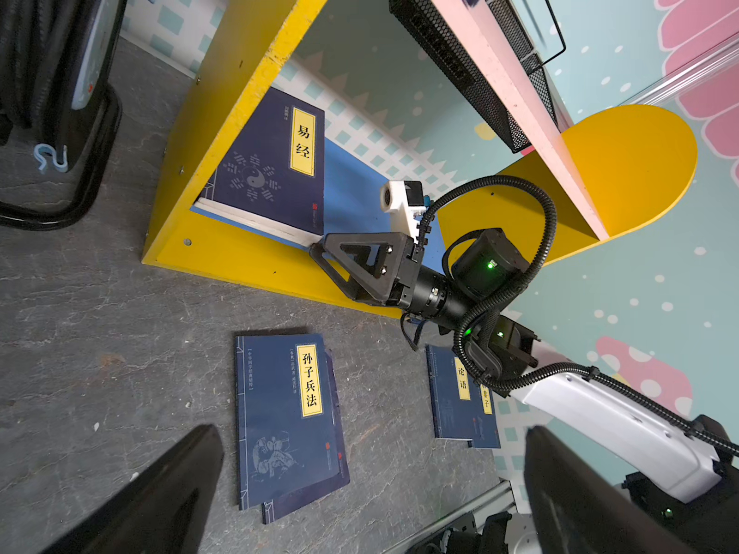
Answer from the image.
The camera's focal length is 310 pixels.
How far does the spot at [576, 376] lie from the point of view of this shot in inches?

12.6 inches

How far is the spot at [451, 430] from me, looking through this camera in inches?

26.6 inches

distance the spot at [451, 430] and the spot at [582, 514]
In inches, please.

26.4 inches

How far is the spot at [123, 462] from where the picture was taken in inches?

12.0 inches

